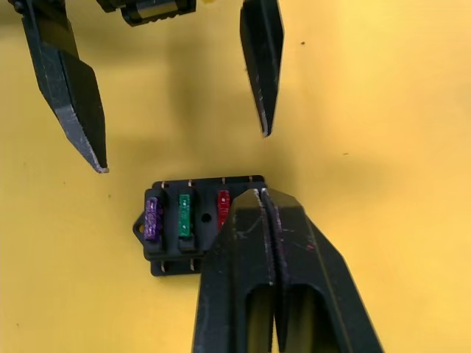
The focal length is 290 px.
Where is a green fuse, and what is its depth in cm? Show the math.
Pixel: (184, 217)
Endpoints: (185, 194), (185, 237)
Span in pixels = 237 − 194 = 43 px
Real span ≈ 2.2 cm
Depth = focal length × real span / span in pixels = 290 × 2.2 / 43 = 14.8 cm
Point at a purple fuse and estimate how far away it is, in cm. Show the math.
Pixel: (154, 211)
Endpoints: (152, 240), (154, 197)
Span in pixels = √((154 − 152)² + (240 − 197)²) = 43 px
Real span ≈ 2.1 cm
Depth = focal length × real span / span in pixels = 290 × 2.1 / 43 = 14.2 cm
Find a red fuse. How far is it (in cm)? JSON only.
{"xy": [223, 194], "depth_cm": 14.8}
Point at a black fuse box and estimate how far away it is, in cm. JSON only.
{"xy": [177, 250], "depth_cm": 14.3}
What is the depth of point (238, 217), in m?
0.074
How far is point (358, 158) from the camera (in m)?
0.171
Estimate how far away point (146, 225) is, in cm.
14.2
